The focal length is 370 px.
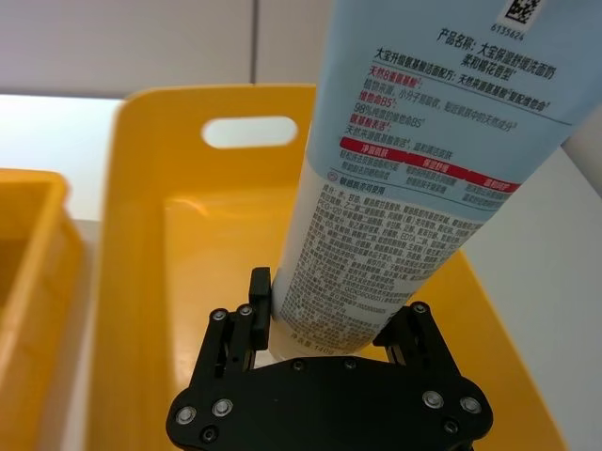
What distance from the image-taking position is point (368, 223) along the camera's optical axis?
9.8 cm

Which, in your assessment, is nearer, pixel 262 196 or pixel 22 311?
pixel 22 311

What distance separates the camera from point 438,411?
10.1 cm

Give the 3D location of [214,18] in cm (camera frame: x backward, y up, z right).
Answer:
(-39.8, 22.5, -9.5)

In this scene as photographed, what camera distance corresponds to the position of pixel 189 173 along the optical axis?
0.350m

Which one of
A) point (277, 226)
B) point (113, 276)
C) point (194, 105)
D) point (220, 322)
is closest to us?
point (220, 322)

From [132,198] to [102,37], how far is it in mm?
241

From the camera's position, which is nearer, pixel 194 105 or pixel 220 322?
pixel 220 322

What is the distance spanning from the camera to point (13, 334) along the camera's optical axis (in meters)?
0.208

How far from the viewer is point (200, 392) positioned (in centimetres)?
10.9

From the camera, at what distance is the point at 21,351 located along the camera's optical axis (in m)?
0.214

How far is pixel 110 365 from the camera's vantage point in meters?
0.189

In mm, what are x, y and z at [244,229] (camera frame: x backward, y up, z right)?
(-363, -5, -57)

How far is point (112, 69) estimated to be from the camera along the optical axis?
0.429 metres

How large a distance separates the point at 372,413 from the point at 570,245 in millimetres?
421

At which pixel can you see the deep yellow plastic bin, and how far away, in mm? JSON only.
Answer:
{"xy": [151, 244], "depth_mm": 317}

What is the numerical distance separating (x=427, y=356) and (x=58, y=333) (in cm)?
26.4

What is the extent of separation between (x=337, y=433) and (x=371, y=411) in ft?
0.038
